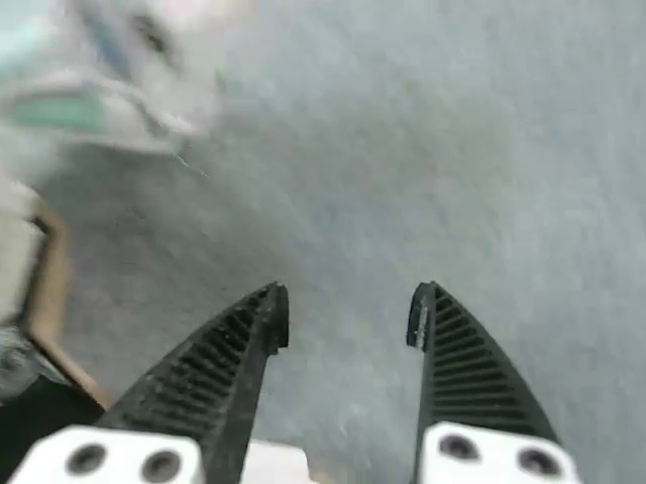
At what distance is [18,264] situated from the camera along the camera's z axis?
0.249 m

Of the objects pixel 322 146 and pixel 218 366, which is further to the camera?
pixel 322 146

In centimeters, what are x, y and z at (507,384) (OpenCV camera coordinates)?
(3.7, 2.9, 9.2)

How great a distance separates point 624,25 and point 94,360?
0.383 m

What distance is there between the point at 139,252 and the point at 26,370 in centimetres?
8.5

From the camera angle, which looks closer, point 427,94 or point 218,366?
point 218,366

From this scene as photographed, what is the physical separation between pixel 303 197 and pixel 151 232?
90mm

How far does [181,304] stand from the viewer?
0.857ft

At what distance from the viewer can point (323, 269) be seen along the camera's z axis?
0.268 metres

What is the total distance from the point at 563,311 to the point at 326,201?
15.5 centimetres

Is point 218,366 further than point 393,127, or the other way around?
point 393,127

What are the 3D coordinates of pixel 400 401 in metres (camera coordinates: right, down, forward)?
(0.047, 0.094, 0.263)

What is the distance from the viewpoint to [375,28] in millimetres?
285

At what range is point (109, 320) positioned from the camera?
10.17 inches

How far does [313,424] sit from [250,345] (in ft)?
0.569

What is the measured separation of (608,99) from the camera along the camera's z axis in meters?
0.289

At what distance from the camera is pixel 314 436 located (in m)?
0.257

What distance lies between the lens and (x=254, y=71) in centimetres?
27.9

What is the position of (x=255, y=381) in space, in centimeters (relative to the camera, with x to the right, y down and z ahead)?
(-1.4, 3.4, 10.7)

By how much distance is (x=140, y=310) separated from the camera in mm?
260

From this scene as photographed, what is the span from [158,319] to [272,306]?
0.161 m
